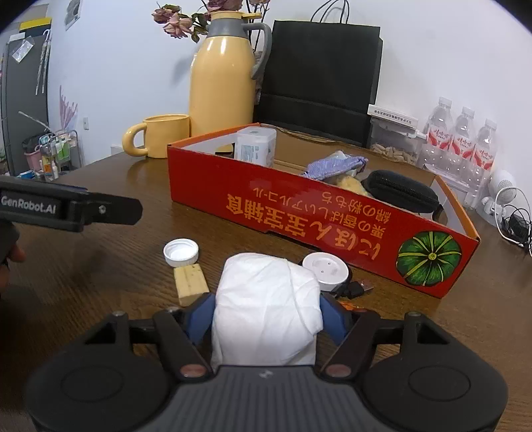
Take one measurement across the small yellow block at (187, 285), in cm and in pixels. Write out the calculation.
Actual size: about 2.2 cm
Edge pixels: (176, 288), (206, 282)
Size in pixels = sqrt((206 - 176)^2 + (288 - 282)^2) = 31 px
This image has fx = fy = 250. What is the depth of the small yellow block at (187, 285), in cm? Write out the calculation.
Distance = focal length * actual size / size in pixels = 250 * 2.2 / 31 = 17.7 cm
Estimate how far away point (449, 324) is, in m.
0.168
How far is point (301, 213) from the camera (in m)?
0.218
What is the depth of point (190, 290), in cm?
16.3
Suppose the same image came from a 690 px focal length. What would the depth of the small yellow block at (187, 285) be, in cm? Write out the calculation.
Distance = focal length * actual size / size in pixels = 690 * 2.2 / 31 = 49.0 cm
